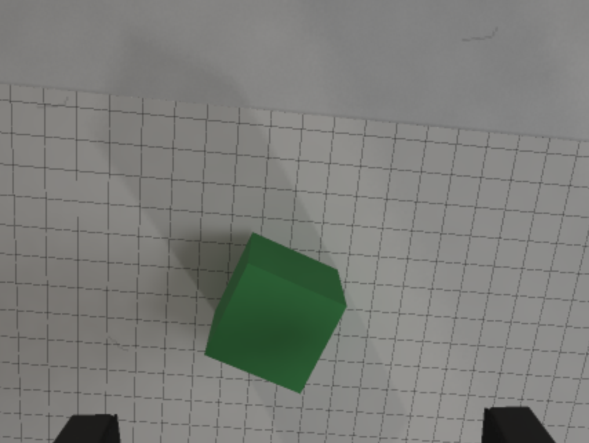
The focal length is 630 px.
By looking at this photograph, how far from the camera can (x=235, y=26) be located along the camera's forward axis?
18.7 cm

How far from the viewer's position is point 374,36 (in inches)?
7.42

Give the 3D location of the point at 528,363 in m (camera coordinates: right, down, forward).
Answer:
(0.082, 0.050, 0.218)

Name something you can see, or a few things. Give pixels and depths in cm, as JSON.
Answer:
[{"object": "cube", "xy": [276, 313], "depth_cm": 17.8}]

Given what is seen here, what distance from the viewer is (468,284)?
21.0cm

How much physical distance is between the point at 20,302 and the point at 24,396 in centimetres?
3.5

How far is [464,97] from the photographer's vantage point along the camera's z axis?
194 mm

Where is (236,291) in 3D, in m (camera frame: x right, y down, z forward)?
(-0.016, 0.020, 0.176)

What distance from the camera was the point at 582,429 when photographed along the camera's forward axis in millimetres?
226

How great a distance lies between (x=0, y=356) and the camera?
213mm

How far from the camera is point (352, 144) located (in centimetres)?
19.6

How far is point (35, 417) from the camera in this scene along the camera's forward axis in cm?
21.9
